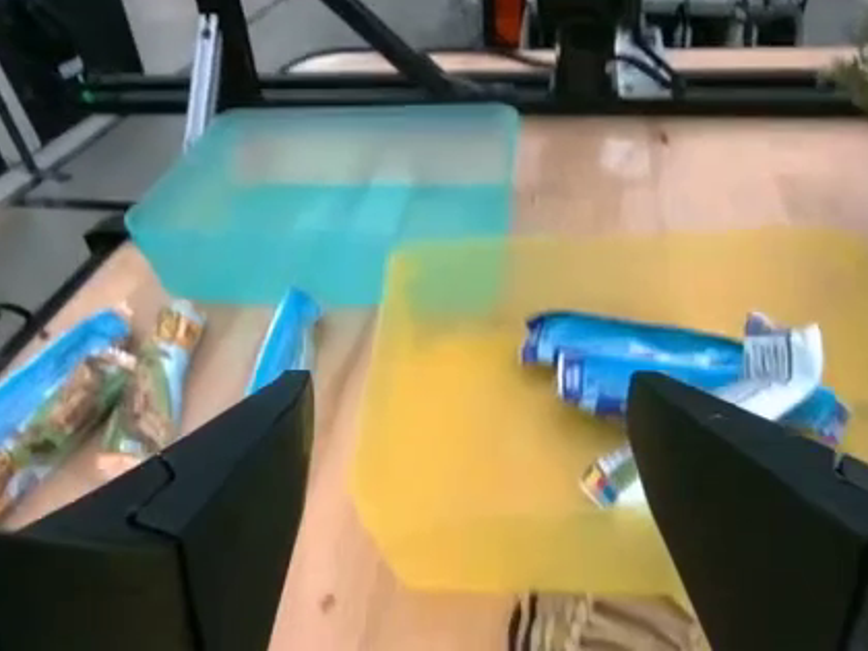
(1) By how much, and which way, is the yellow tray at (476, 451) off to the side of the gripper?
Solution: Right 0.9 in.
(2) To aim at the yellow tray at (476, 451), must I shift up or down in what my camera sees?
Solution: Down.
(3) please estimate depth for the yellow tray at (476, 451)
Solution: 13.7 in.
